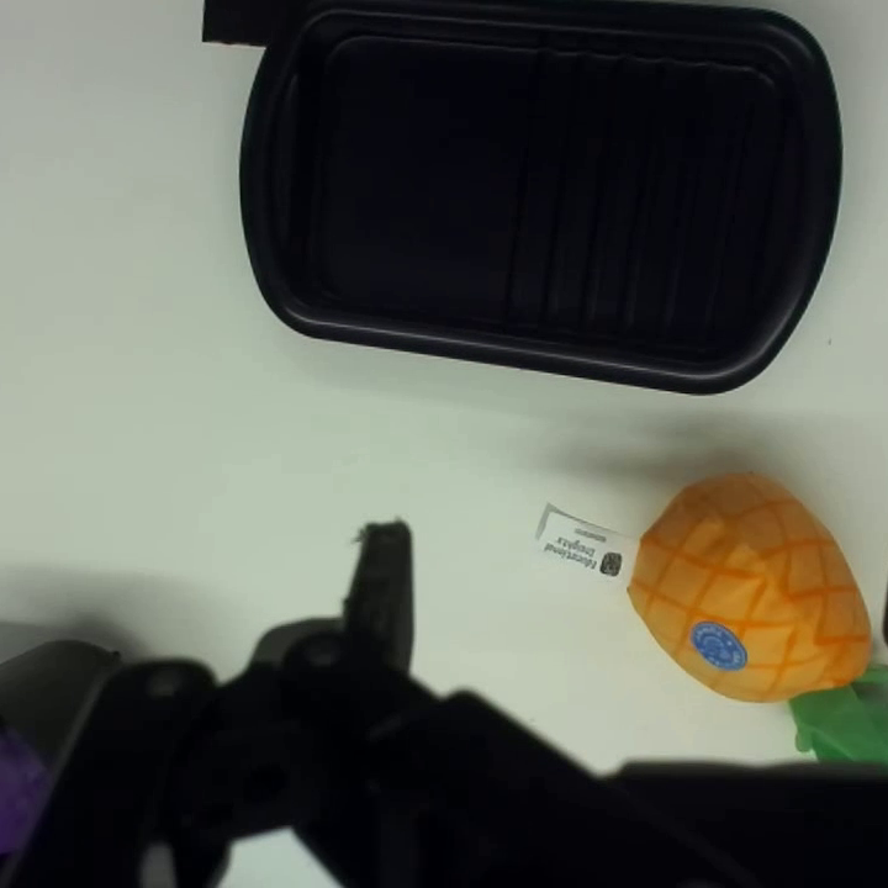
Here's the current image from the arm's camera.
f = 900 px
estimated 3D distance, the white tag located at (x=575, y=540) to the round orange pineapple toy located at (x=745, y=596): 12.1 cm.
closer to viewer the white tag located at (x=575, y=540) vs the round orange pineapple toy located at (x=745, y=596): The round orange pineapple toy.
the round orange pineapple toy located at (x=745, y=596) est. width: 9.4 cm.
